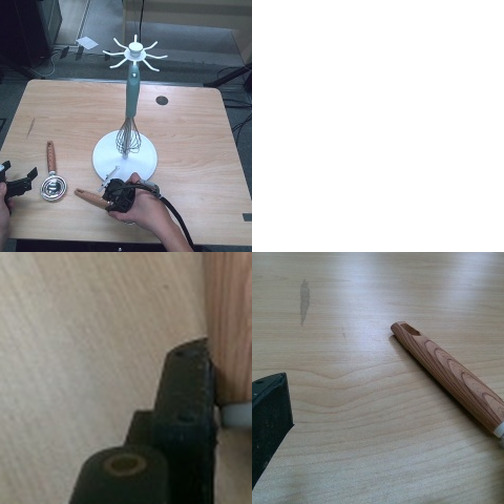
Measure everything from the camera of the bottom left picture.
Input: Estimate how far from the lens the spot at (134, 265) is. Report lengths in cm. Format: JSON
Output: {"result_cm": 11.7}
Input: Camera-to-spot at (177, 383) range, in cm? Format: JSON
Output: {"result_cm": 8.3}
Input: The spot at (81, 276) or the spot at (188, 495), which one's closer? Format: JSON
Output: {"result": "spot at (188, 495)"}
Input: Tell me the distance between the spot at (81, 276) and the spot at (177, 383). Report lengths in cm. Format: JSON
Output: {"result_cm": 4.9}
